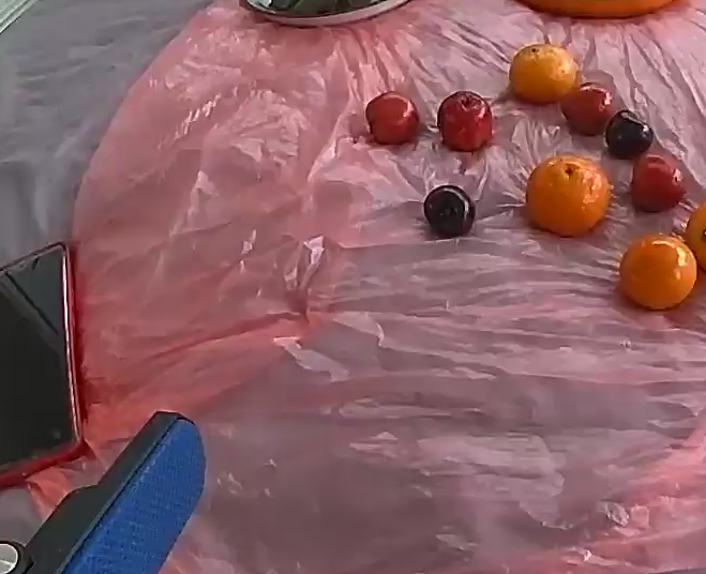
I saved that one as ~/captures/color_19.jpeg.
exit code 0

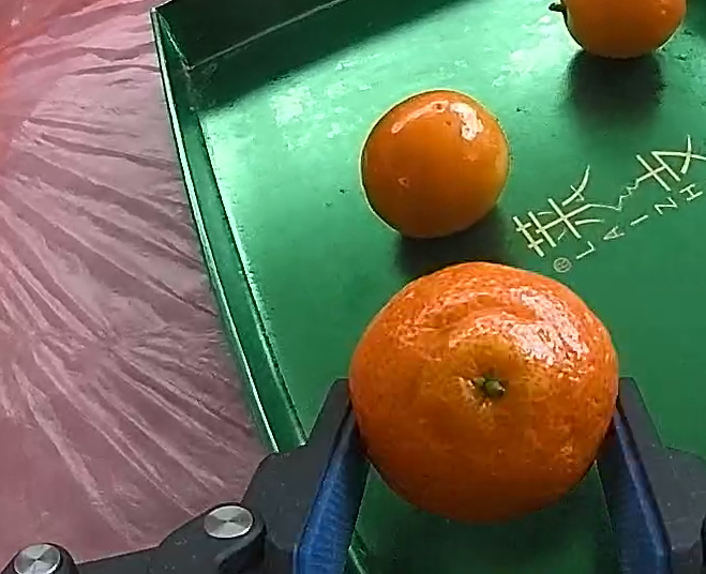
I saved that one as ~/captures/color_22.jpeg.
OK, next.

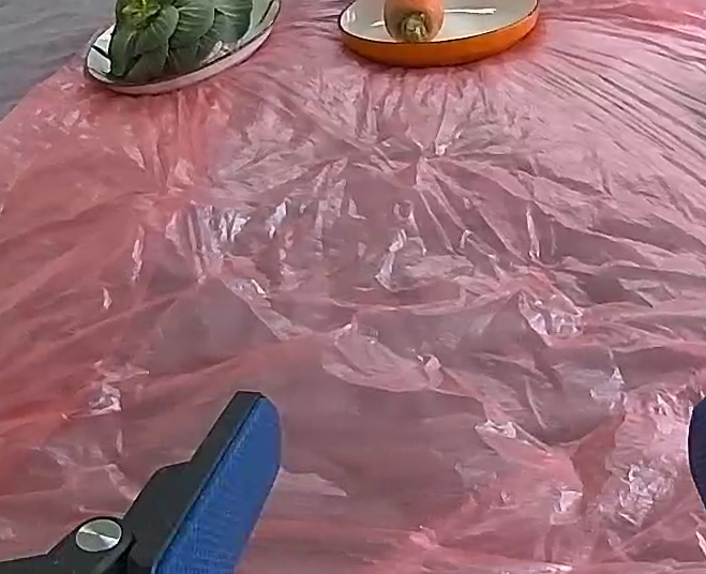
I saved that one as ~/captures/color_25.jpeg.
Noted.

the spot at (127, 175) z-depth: 412 millimeters
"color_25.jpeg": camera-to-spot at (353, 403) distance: 270 millimeters
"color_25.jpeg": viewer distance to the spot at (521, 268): 306 millimeters
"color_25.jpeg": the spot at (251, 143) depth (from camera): 428 millimeters
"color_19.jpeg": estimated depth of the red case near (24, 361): 348 millimeters
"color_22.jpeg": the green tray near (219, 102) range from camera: 241 millimeters
